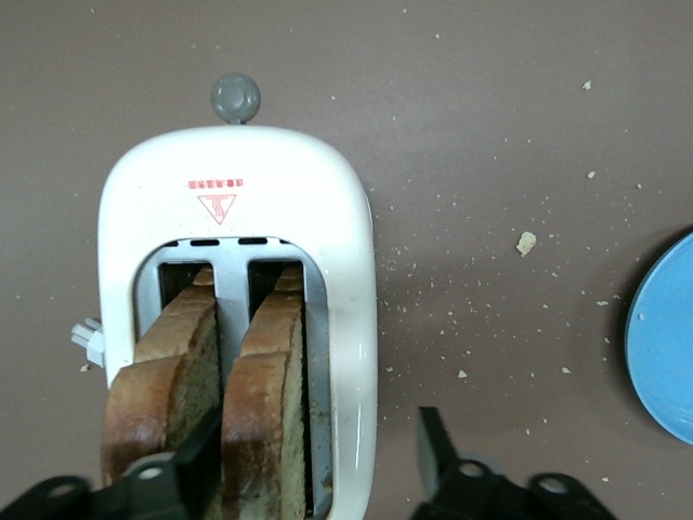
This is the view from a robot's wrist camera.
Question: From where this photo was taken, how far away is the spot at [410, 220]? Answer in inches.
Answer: 13.5 in.

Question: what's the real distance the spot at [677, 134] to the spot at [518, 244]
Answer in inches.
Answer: 6.0 in.

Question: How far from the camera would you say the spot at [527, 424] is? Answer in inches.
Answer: 14.4 in.

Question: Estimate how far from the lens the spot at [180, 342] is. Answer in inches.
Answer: 6.3 in.

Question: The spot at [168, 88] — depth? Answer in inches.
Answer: 13.1 in.

